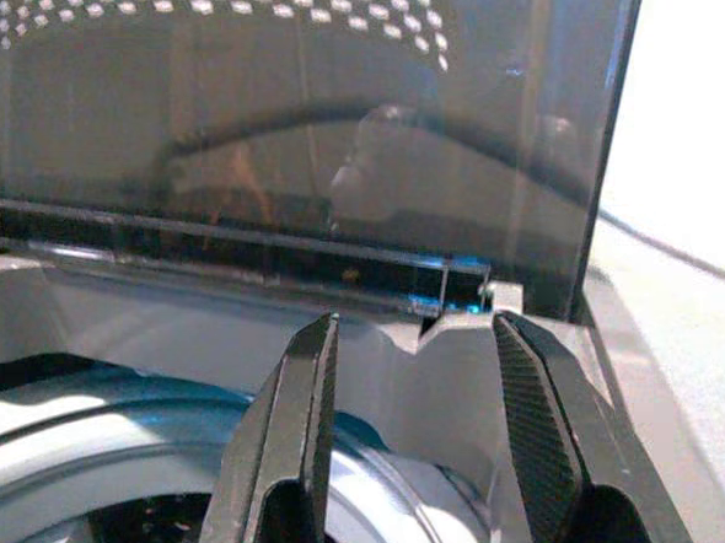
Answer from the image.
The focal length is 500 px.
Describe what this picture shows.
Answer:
Two dark gripper fingers reach toward an open appliance, likely a top-loading washing machine, with a raised dark translucent lid and a rounded silver rim inside.
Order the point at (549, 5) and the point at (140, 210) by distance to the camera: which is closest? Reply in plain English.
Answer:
The point at (549, 5) is in front.
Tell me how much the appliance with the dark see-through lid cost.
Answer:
Can't tell from the photo.
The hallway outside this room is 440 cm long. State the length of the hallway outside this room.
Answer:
The hallway is 440 cm long.
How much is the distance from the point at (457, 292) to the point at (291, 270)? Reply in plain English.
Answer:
It's about 8.8 cm.
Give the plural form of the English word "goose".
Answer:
The plural of "goose" is "geese".
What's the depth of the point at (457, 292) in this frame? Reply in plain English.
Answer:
The point at (457, 292) sits about 23.1 cm away.
